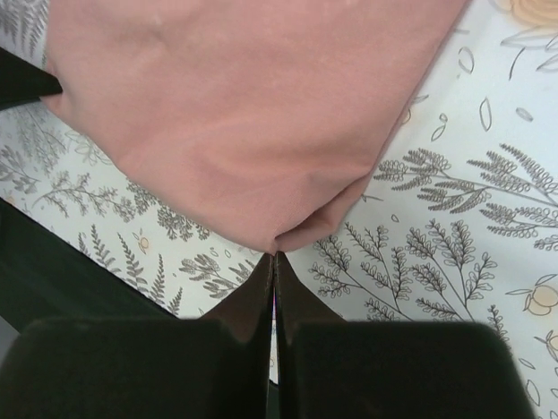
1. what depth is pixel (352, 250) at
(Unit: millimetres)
~181 mm.
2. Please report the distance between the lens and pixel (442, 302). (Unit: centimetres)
~16.4 cm.
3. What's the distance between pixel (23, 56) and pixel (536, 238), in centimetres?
~37.7 cm.
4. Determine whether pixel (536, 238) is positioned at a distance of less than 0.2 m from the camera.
Yep.
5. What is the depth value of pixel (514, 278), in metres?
~0.150 m.
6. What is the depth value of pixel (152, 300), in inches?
~9.9 in.
